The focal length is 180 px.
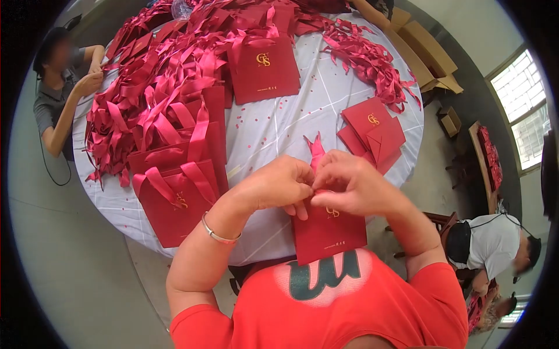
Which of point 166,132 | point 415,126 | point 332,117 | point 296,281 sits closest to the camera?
point 166,132

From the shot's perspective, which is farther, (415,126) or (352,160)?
(415,126)

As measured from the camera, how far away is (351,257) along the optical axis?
257mm

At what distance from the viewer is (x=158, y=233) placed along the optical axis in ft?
0.783

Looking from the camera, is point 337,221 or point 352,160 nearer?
point 352,160

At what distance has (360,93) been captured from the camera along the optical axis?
0.409 meters

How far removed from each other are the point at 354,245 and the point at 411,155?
302mm

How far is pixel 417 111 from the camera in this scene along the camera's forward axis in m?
0.451

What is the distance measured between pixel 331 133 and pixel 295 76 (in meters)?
0.157

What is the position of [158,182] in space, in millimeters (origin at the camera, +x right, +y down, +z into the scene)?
(-170, 8, 200)

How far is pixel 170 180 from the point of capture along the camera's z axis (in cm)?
21.2

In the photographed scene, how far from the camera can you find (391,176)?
0.369 metres

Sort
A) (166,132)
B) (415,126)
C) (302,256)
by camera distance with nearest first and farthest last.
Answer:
(166,132) < (302,256) < (415,126)

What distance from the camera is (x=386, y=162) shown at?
0.361 m

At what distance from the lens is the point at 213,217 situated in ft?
0.669

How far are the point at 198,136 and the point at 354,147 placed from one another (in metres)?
0.296

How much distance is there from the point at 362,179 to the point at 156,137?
0.961 feet

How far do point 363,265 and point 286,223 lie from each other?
15.0 centimetres

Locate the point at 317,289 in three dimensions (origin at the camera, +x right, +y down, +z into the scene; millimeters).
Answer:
(48, 158, 213)

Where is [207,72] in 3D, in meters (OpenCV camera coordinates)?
(-0.131, -0.179, 0.250)

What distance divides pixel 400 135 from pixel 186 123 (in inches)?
18.20

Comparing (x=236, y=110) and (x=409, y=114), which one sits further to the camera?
(x=409, y=114)

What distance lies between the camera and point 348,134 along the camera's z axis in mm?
359
